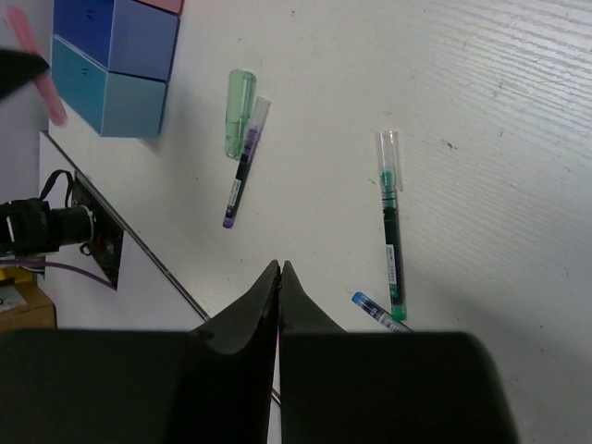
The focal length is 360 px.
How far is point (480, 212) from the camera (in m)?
0.233
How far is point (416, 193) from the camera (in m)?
0.259
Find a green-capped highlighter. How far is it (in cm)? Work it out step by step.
Pixel: (241, 80)
Endpoints: (236, 159), (243, 71)
Span in the image = √((243 − 236)² + (159 − 71)²) = 88 px
Physical span ≈ 8.4 cm
Distance from the camera = focal length × physical span / span in the image = 360 × 8.4 / 88 = 34.4 cm
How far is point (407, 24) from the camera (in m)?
0.247
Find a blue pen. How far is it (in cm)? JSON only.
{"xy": [361, 300], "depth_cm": 29.5}
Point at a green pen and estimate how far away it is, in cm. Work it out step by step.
Pixel: (385, 138)
Endpoints: (386, 131), (396, 320)
Span in the image = √((396 − 386)² + (320 − 131)²) = 189 px
Physical span ≈ 14.2 cm
Distance from the camera = focal length × physical span / span in the image = 360 × 14.2 / 189 = 27.0 cm
